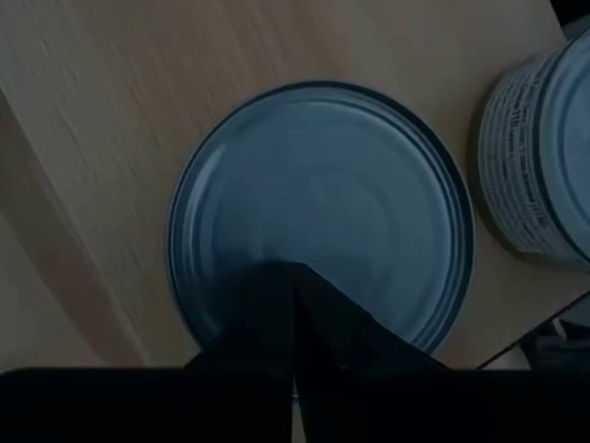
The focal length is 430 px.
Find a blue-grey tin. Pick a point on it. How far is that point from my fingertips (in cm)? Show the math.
Where the fingertips would meet: pixel (290, 282), depth ≈ 10.9 cm
Blue-grey tin: pixel (323, 221), depth ≈ 12.7 cm
Forward = object depth - fingertip depth = 12.7 - 10.9 = 1.8 cm
Right of the fingertips ≈ 1.2 cm
Down from the fingertips ≈ -1.5 cm
Total distance = √(forward² + right² + down²) = √(1.8² + 1.2² + (-1.5)²) = 2.6 cm
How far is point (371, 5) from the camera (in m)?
0.14
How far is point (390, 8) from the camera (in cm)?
14.6
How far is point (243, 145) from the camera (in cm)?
12.3
